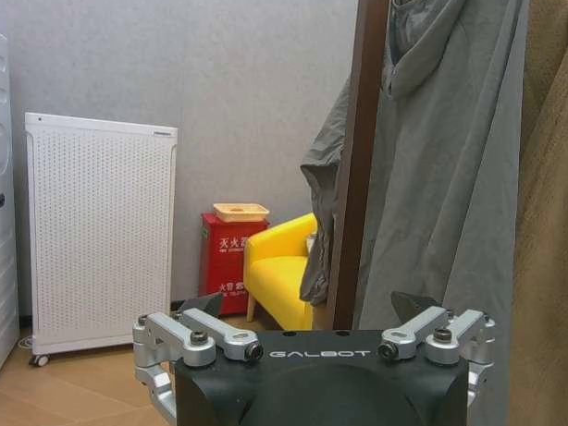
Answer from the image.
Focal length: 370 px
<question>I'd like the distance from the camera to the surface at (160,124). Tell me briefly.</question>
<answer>Roughly 1.95 metres from the viewpoint.</answer>
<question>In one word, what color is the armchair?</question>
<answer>yellow</answer>
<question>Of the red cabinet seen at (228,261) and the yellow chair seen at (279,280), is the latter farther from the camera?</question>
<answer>Nope.</answer>
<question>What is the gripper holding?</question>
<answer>nothing</answer>
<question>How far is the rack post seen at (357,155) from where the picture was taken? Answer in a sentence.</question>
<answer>The rack post seen at (357,155) sits about 0.71 metres away.</answer>
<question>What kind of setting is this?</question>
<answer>an indoor room</answer>
